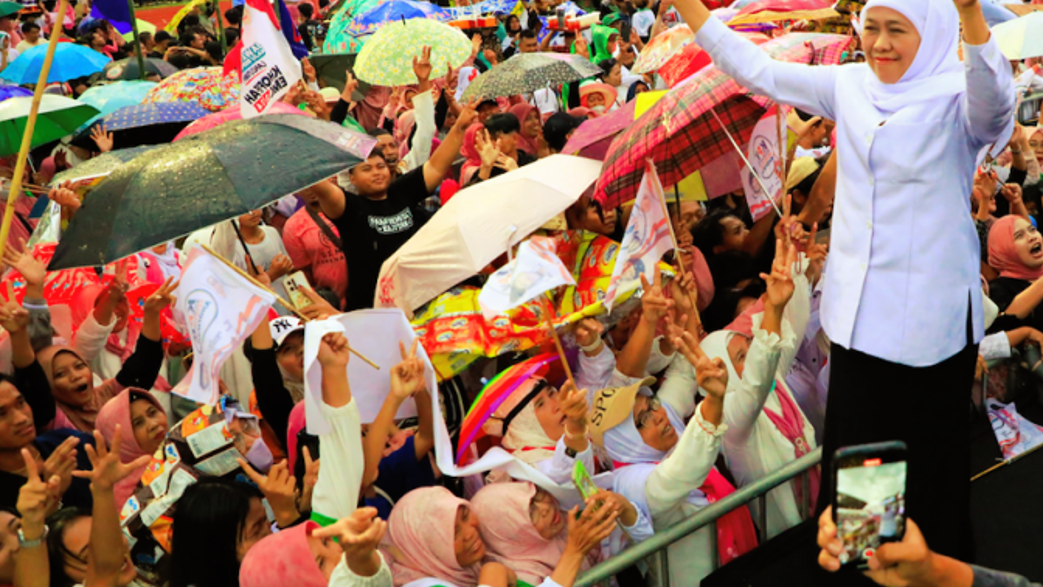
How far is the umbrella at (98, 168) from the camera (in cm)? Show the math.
Edge pixels: (52, 187), (152, 145)
Actual size ≈ 39.8 cm
Apparent size = √((152 − 52)² + (187 − 145)²) = 108 px
Focal length ≈ 1020 px
Distance from the camera = focal length × actual size / apparent size = 1020 × 39.8 / 108 = 375.9 cm
